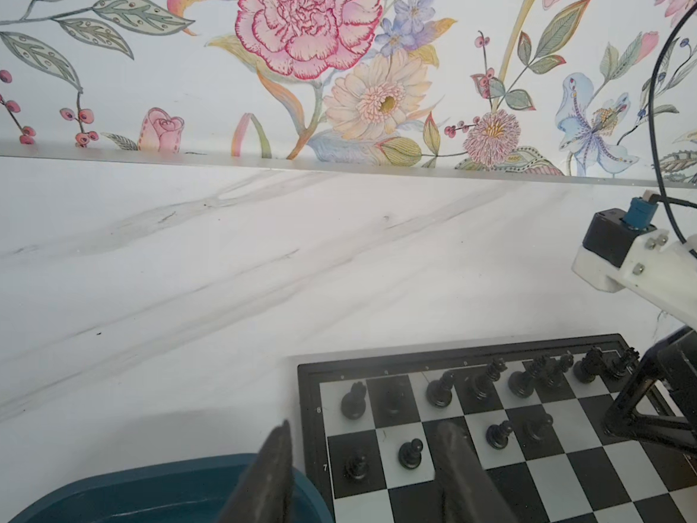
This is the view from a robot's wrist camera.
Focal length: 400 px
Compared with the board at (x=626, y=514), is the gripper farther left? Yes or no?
Yes.
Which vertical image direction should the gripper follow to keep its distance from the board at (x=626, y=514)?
Up.
